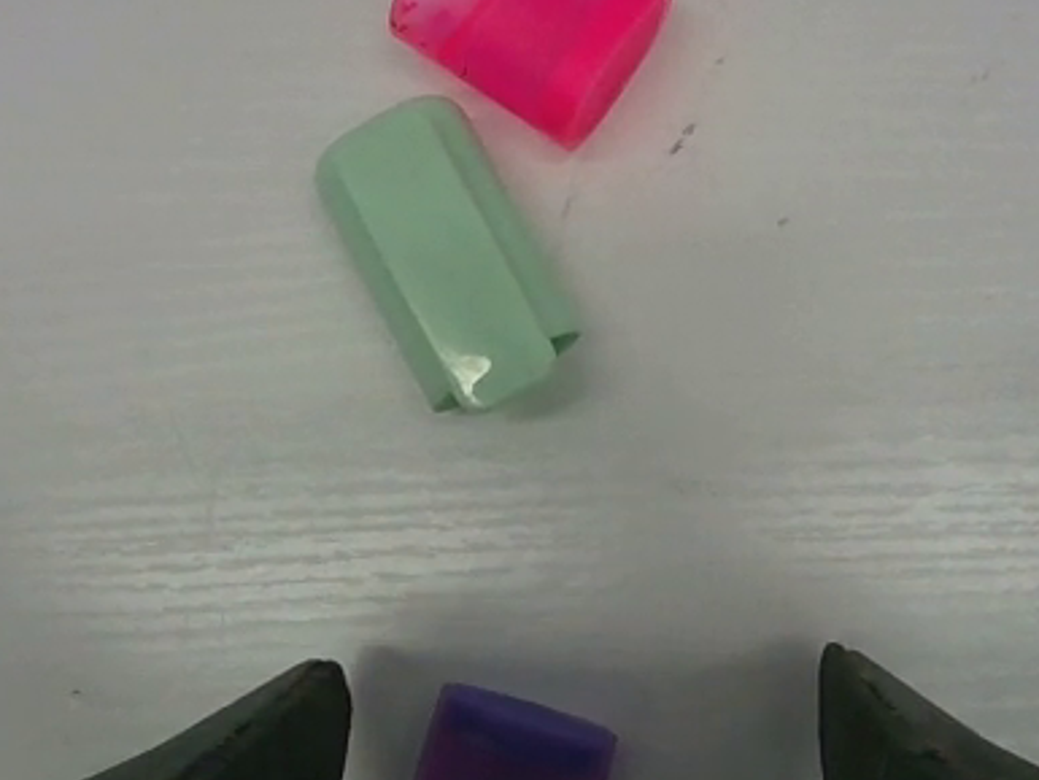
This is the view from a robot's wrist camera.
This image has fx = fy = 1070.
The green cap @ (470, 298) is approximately 2.2 cm in width.
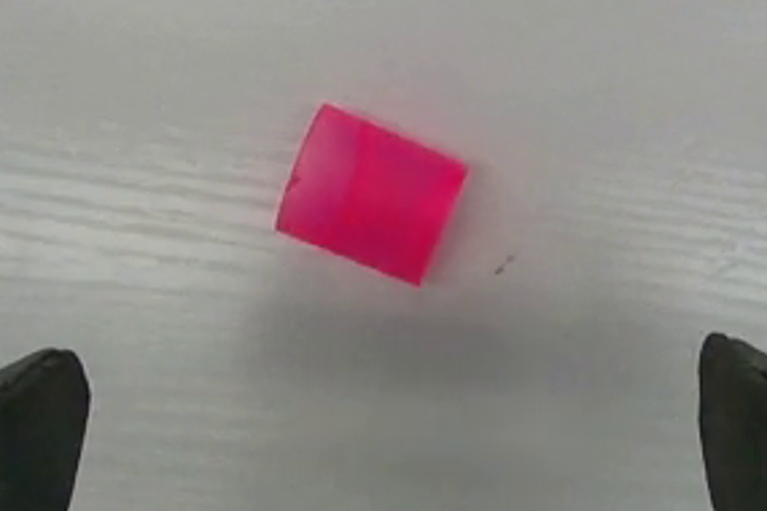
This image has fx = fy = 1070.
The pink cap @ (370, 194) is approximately 3.0 cm in width.
